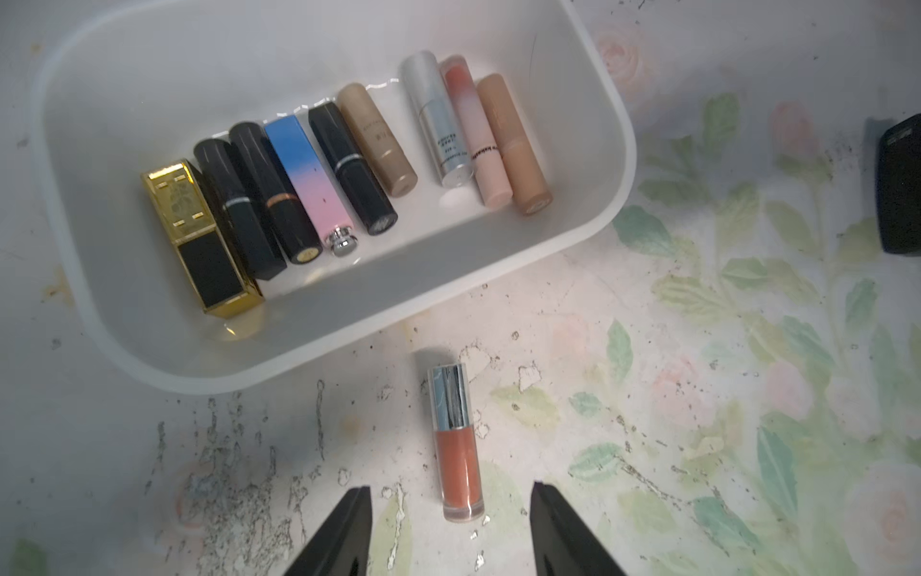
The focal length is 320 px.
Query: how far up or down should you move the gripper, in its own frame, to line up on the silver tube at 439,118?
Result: Move 0.096 metres up.
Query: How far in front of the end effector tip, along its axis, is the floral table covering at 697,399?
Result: Around 0.101 metres to go.
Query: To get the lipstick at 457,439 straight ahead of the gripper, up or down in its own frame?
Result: The gripper should go down.
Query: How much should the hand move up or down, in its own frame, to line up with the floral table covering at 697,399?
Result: It's 0.057 metres down in the gripper's frame.
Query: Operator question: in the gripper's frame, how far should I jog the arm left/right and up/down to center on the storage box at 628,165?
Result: Go 0.087 metres right and 0.075 metres up.
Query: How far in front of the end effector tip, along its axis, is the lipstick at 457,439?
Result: Around 0.061 metres to go.
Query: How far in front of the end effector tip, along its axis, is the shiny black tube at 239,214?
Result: Around 0.113 metres to go.
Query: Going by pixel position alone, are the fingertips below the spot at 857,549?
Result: No.
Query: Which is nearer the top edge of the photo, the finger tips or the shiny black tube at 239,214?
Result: The shiny black tube at 239,214 is nearer the top of the photo than the finger tips.
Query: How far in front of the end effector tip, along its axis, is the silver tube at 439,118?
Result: Around 0.165 metres to go.
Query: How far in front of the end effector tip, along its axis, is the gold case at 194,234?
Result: Around 0.102 metres to go.
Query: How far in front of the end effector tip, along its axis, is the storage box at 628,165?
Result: Around 0.107 metres to go.
